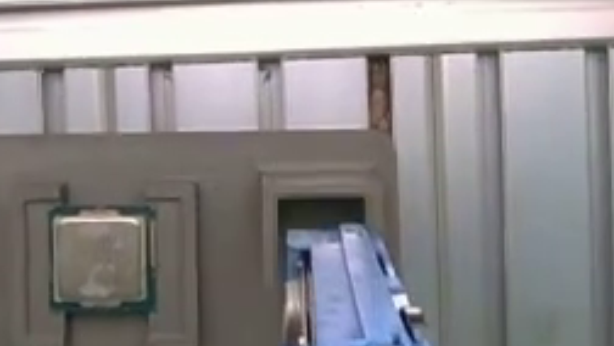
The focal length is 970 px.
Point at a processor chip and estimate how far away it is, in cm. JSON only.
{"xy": [101, 266], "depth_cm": 33.3}
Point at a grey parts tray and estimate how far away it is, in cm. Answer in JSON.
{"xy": [52, 303], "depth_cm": 33.5}
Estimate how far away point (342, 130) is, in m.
0.347
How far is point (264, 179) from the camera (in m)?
0.330
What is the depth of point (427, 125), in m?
0.351
